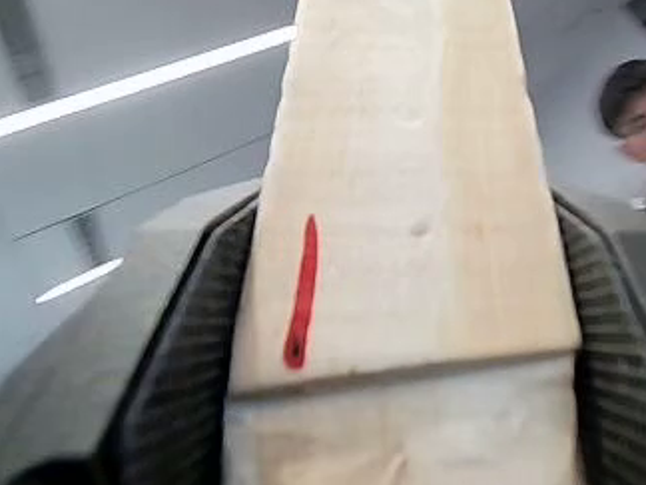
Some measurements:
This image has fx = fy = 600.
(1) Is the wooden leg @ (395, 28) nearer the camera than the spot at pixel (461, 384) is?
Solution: no
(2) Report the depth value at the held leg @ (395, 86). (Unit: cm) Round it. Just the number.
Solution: 9
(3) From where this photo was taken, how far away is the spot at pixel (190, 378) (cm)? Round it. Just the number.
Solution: 7
